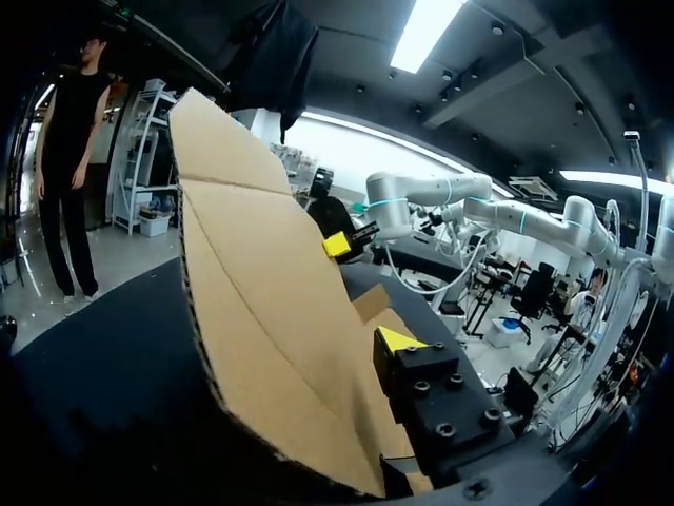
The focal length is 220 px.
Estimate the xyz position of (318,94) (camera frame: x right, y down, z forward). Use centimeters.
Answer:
(-43.1, -327.3, 393.9)

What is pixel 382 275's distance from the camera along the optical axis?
0.765 metres

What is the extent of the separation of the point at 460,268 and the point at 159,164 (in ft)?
11.613

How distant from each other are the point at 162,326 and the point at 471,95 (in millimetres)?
3556

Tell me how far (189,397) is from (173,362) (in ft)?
0.185

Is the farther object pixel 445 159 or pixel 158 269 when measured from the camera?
pixel 445 159

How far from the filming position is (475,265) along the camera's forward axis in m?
1.788

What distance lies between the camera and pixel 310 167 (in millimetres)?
4678

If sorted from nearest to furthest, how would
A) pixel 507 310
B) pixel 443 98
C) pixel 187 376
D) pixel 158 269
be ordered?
pixel 187 376 → pixel 158 269 → pixel 443 98 → pixel 507 310

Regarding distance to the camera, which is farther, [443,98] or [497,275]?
[443,98]

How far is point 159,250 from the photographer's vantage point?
1.836 metres

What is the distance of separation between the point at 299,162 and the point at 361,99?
6.496 ft

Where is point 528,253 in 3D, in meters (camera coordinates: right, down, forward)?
(4.957, 0.159, 4.265)

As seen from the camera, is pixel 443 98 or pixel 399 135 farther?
pixel 399 135

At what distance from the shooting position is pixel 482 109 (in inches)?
106.02

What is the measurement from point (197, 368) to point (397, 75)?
161.39 inches

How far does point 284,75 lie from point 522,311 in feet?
11.784

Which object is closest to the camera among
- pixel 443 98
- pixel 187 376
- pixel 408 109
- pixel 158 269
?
pixel 187 376

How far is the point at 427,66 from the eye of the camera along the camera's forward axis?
2267 mm

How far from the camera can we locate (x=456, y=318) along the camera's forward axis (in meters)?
1.705

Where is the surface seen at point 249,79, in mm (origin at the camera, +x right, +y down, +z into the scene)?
(-340, -636, 615)

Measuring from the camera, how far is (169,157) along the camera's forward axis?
2.209m

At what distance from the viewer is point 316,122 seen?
451.6 centimetres
